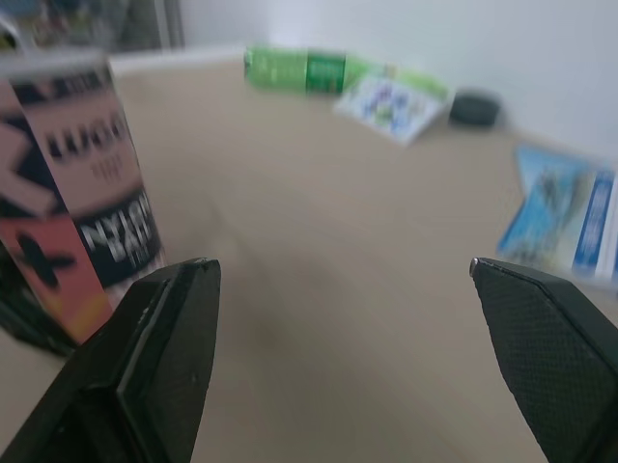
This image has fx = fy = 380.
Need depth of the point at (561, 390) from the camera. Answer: 0.067 m
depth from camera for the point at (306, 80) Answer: 0.615 m
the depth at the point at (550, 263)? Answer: 0.315 m
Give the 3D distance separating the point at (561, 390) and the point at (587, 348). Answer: 0.011 m
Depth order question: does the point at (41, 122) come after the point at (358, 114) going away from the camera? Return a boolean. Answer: False
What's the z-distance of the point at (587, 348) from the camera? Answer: 0.061 m
